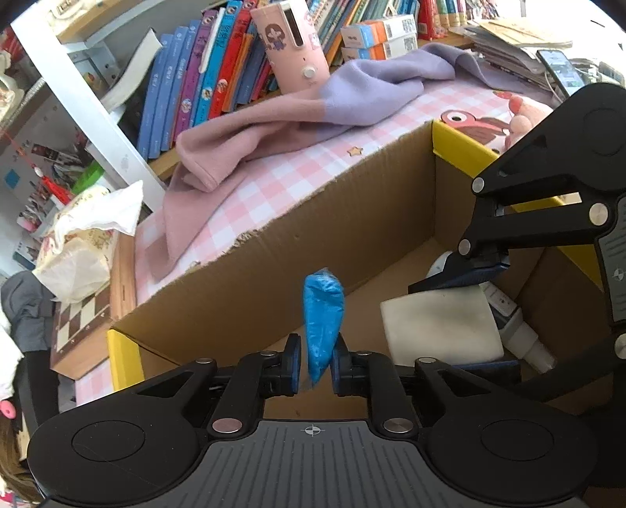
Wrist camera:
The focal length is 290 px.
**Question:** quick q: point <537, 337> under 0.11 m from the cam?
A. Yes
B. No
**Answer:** B.

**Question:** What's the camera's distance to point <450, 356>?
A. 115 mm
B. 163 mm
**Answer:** A.

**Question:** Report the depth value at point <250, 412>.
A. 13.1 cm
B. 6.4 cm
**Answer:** B.

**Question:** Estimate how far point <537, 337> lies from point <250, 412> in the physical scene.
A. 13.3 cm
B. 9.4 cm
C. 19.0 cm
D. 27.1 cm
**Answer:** C.

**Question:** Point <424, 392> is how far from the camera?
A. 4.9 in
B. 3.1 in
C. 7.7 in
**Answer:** B.

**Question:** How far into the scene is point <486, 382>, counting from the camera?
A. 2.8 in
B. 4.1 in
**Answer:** A.

